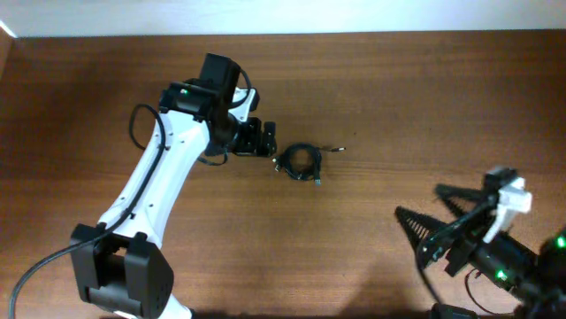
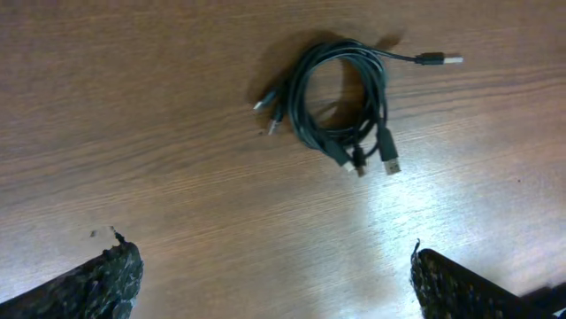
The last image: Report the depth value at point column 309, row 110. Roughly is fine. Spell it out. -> Two hundred fifty-four millimetres.
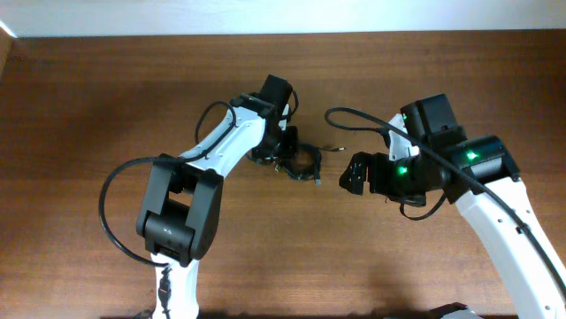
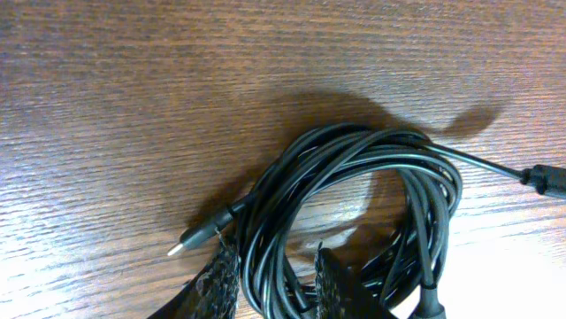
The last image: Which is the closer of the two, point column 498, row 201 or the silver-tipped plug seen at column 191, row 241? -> The silver-tipped plug seen at column 191, row 241.
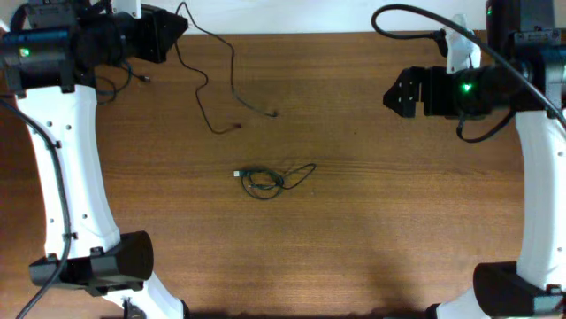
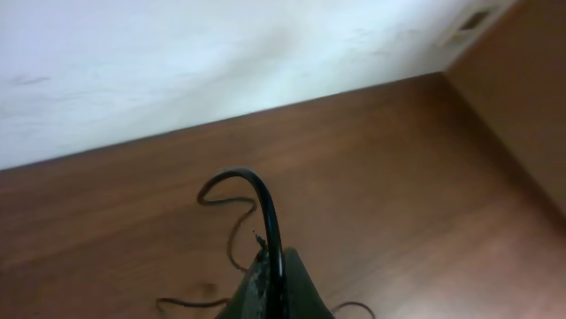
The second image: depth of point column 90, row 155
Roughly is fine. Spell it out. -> Two hundred thirteen millimetres.
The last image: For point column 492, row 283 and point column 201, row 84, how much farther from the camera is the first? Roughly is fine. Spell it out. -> One hundred twenty-nine millimetres.
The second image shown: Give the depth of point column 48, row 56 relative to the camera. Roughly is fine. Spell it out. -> One hundred ninety-one millimetres.
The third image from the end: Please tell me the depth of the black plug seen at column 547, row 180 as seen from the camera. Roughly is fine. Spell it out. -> One hundred fourteen millimetres.
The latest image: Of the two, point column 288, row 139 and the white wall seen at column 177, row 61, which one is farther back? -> Point column 288, row 139.
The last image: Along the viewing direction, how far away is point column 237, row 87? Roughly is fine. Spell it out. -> Five hundred forty-three millimetres.
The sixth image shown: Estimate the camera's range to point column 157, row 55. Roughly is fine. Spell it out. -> Three hundred ninety-six millimetres.
